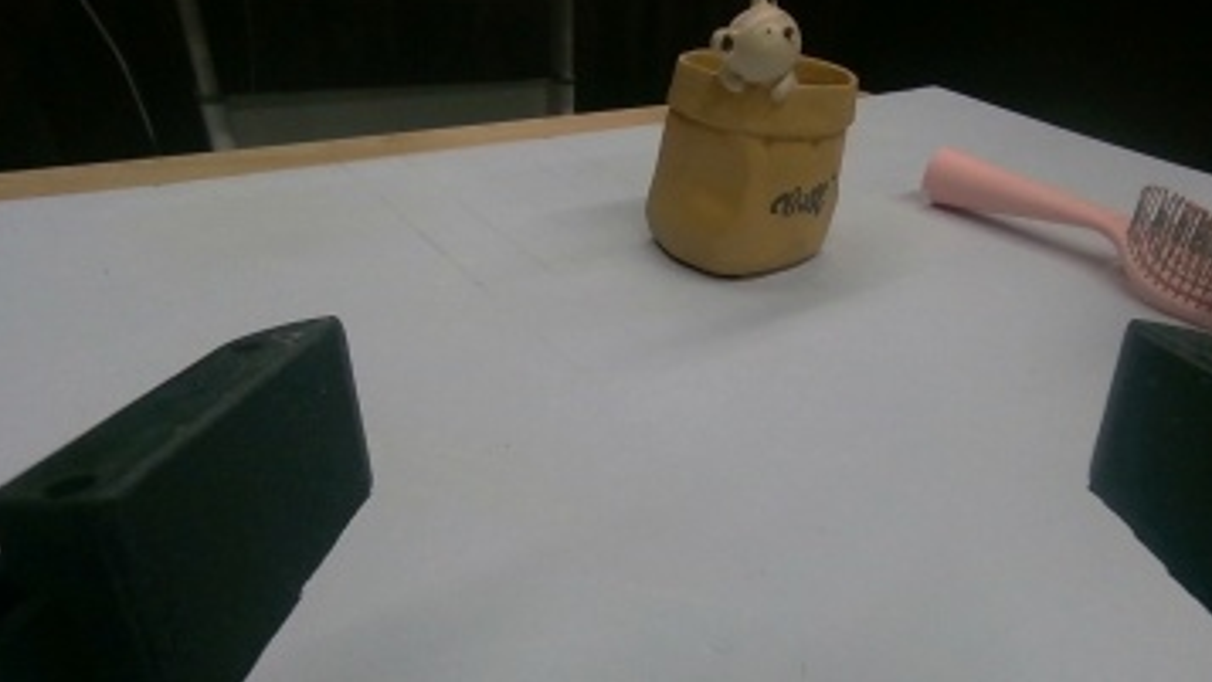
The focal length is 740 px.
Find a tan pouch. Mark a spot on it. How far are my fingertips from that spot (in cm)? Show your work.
Where the fingertips would meet: at (726, 359), depth: about 10.8 cm
Tan pouch: at (751, 164), depth: about 28.3 cm
Forward = object depth - fingertip depth = 28.3 - 10.8 = 17.5 cm
Right of the fingertips: about 1.7 cm
Down from the fingertips: about -8.3 cm
Distance = sqrt(forward^2 + right^2 + down^2) = sqrt(17.5^2 + 1.7^2 + (-8.3)^2) = 19.4 cm
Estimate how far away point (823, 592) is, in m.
0.177
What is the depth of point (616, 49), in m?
1.929
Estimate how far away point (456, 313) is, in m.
0.265
